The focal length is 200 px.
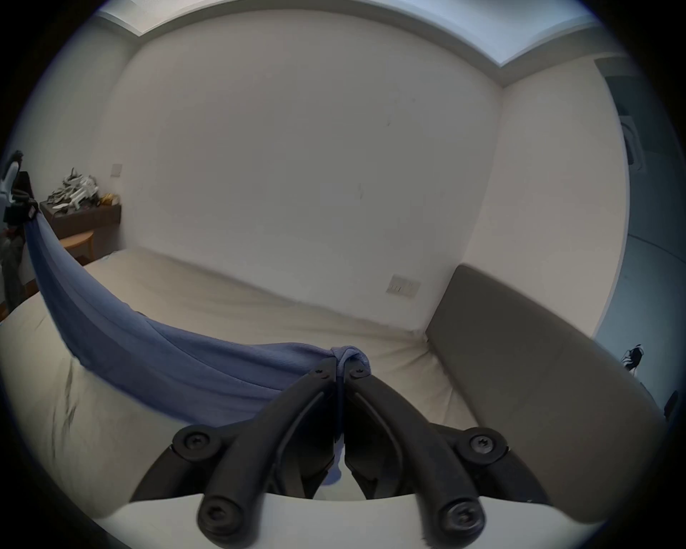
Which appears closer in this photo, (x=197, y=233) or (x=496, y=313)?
(x=496, y=313)

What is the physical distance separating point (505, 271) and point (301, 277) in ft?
3.313

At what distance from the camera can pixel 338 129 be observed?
2.681 ft

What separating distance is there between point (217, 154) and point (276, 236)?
571 millimetres

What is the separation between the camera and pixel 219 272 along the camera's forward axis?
100.7 cm

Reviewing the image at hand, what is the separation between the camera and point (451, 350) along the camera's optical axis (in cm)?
86.7

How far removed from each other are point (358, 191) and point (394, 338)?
0.779 meters

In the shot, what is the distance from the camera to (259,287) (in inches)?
41.25

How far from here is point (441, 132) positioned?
0.828 meters

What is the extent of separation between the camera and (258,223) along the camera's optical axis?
3.089 feet

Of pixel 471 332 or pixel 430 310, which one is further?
pixel 430 310

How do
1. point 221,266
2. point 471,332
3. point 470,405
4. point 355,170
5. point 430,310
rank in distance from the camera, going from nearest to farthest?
point 470,405
point 471,332
point 355,170
point 221,266
point 430,310

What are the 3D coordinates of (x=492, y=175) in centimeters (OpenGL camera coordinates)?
(87.3, 58.4, -88.3)

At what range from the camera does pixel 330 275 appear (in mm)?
1047

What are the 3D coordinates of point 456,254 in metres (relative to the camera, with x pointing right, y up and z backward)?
(0.647, 0.118, -1.040)

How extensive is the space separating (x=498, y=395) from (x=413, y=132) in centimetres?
123.2

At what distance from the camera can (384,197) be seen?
935 mm

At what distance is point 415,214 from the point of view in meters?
0.968

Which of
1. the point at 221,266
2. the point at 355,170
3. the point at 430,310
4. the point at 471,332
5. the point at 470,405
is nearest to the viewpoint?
the point at 470,405

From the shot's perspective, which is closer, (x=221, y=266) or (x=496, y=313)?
(x=496, y=313)

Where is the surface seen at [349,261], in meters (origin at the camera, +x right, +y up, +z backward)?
(0.032, 0.070, -1.028)

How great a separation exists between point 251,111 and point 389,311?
4.374ft

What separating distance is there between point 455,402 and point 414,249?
768mm
